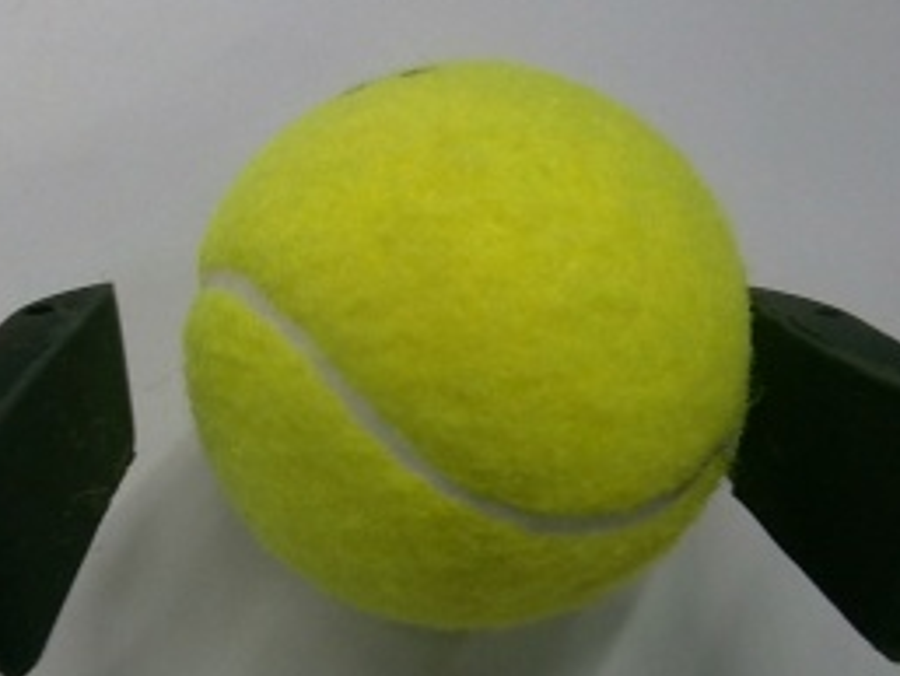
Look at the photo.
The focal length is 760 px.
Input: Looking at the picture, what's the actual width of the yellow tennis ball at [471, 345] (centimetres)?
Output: 5.5 centimetres
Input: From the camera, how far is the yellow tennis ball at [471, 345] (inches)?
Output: 2.5 inches
